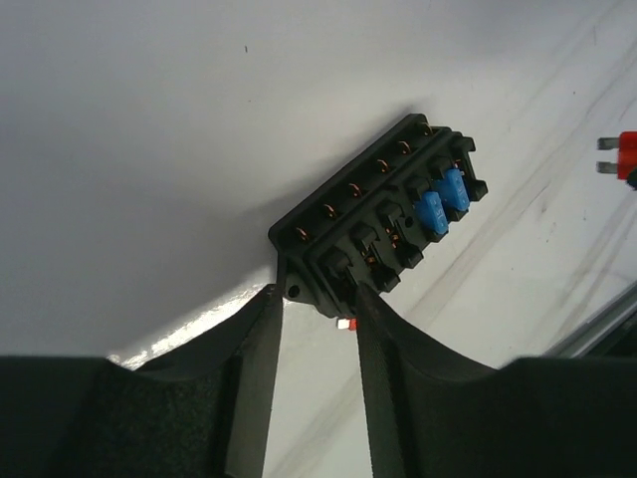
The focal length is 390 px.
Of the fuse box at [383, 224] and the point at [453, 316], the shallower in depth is the fuse box at [383, 224].
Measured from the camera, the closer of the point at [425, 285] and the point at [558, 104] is the point at [425, 285].
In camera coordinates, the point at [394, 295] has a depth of 0.208 metres.
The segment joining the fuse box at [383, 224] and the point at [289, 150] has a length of 0.048 metres.
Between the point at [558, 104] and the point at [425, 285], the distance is 0.158 metres.
